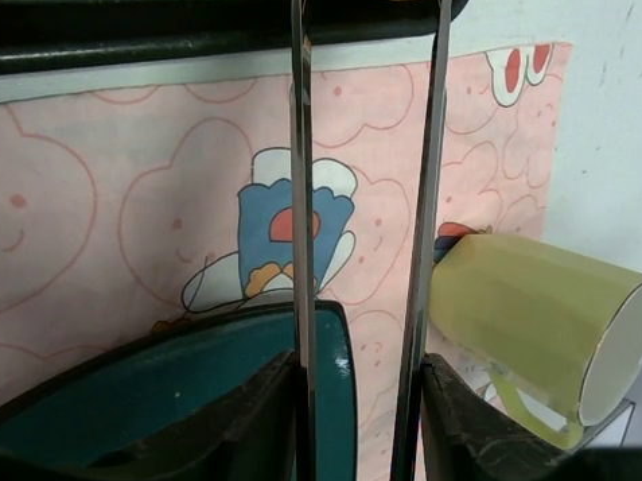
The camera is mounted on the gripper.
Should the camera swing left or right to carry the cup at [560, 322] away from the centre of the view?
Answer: left
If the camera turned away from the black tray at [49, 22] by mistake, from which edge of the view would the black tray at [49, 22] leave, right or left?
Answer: left
